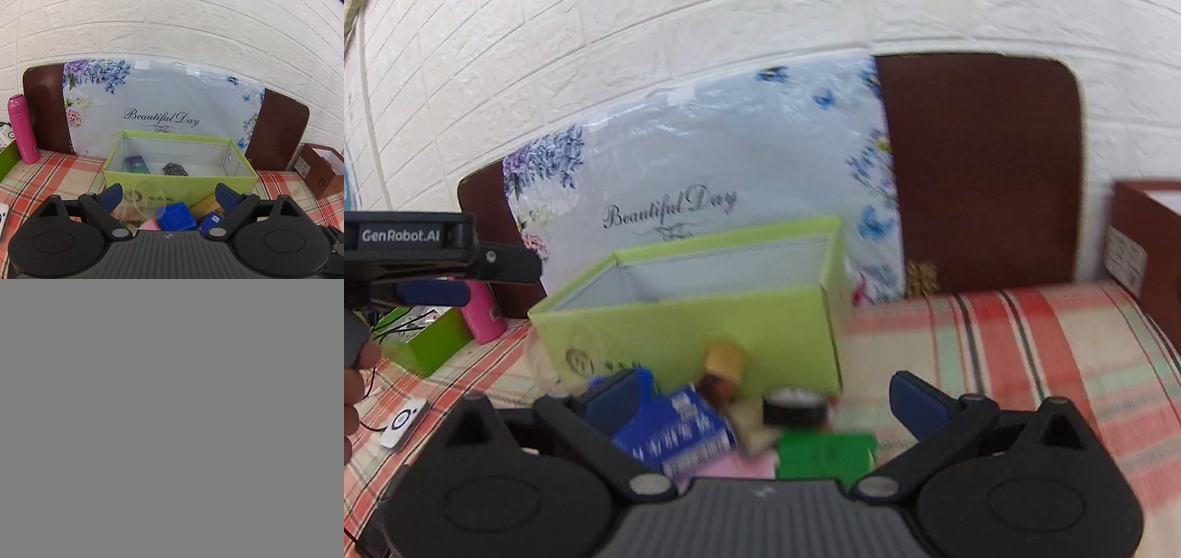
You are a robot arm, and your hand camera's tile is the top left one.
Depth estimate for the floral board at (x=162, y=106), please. The camera is separated from the floral board at (x=162, y=106) by 36.0cm.
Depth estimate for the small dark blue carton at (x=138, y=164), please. The camera is separated from the small dark blue carton at (x=138, y=164) by 39.0cm.
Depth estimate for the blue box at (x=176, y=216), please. The camera is separated from the blue box at (x=176, y=216) by 23.9cm.
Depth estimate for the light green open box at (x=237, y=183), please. The camera is separated from the light green open box at (x=237, y=183) by 27.2cm.
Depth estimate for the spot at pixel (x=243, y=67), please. The camera is separated from the spot at pixel (x=243, y=67) by 34.0cm.
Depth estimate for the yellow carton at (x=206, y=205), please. The camera is separated from the yellow carton at (x=206, y=205) by 27.3cm.
